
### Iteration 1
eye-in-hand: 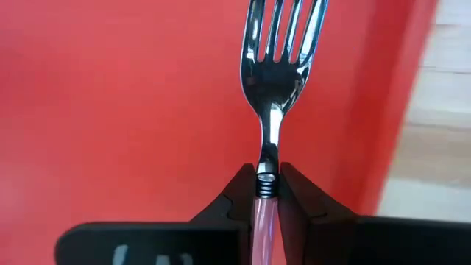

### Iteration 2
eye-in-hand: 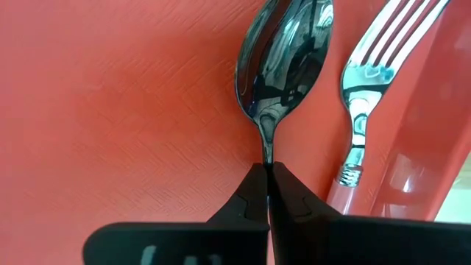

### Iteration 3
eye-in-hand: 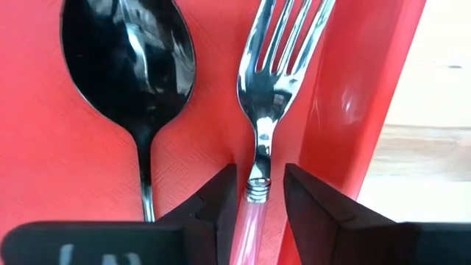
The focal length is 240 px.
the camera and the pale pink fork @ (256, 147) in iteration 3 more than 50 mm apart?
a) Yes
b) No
a) Yes
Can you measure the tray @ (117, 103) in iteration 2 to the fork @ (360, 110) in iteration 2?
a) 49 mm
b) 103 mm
b) 103 mm
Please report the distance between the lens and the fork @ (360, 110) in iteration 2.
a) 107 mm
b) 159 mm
a) 107 mm
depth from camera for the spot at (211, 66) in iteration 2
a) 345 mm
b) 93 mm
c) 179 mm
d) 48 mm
b) 93 mm
